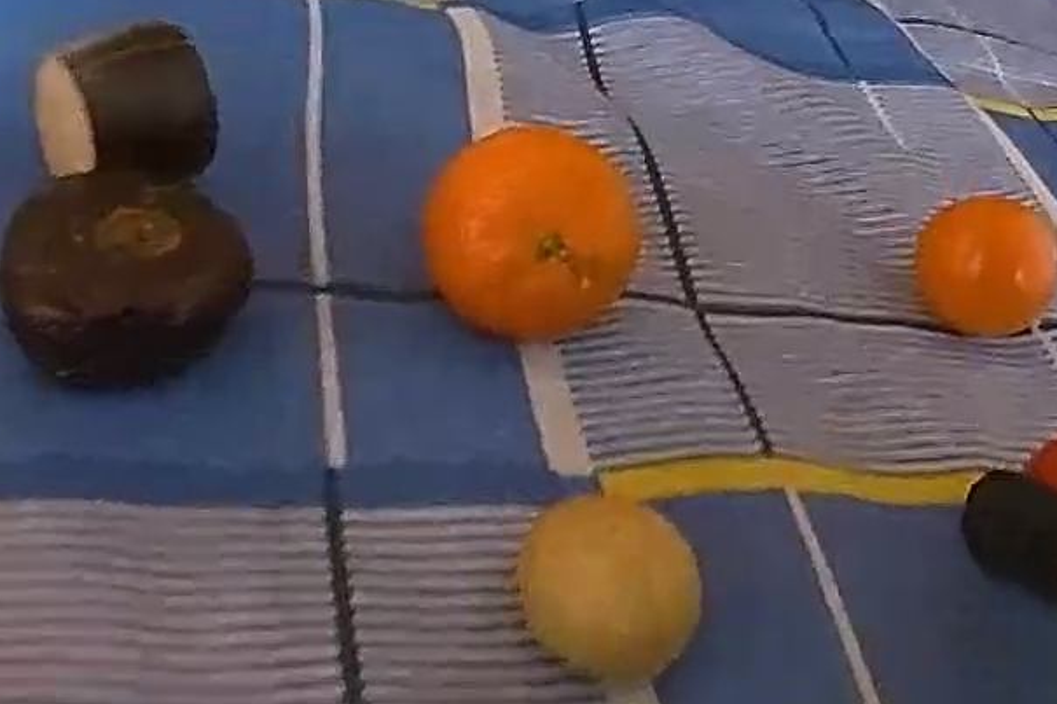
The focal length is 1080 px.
1. From this vantage point, how far off is the orange at column 526, row 212, in centimetres? Answer in a sentence.
The distance between the lens and the orange at column 526, row 212 is 17.9 centimetres.
2. Quick check: width of the orange at column 526, row 212, in centimetres? Answer in a sentence.
For the orange at column 526, row 212, the width is 3.7 centimetres.
